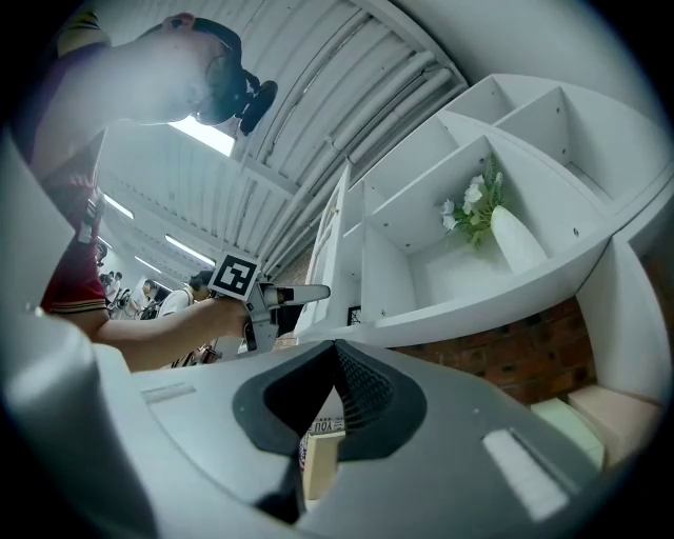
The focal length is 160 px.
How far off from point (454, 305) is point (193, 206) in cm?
331.2

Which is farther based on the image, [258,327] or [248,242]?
[248,242]

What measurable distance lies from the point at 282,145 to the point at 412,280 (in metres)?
1.726

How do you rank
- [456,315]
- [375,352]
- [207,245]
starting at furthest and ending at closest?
[207,245]
[456,315]
[375,352]

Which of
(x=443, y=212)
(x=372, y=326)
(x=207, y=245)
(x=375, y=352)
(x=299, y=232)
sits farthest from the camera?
(x=207, y=245)

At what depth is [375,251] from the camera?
42.8 cm

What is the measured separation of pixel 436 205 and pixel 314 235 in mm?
1621

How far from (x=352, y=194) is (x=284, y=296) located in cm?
63.6

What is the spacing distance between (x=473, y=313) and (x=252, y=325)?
0.335 m

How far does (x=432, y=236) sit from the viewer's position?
18.93 inches

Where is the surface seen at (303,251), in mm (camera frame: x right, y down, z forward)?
(-437, -180, 2015)

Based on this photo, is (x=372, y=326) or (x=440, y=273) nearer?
(x=372, y=326)

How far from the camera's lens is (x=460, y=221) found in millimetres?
313

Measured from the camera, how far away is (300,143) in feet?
4.374

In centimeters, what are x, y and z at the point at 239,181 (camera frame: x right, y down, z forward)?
(-123.9, -105.4, 168.9)

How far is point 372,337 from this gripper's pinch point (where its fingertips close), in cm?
28.6

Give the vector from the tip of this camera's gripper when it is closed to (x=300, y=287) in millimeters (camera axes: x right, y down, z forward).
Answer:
(-54, -15, 148)

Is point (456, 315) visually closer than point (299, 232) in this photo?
Yes

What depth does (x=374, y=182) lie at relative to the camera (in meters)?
0.655

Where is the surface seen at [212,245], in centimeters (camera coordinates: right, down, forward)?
(-236.6, -36.2, 253.7)

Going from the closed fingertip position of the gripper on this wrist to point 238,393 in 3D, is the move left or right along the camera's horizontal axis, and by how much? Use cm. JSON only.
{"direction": "left", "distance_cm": 3.1}

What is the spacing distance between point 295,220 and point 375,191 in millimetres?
1336

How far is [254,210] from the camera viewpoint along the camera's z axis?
2.057 m

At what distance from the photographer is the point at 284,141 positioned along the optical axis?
4.329 feet

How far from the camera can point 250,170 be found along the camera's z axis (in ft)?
4.540

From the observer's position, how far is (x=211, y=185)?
1.723 m

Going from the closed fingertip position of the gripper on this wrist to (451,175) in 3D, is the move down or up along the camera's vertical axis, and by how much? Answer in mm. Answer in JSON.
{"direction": "up", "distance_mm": 274}
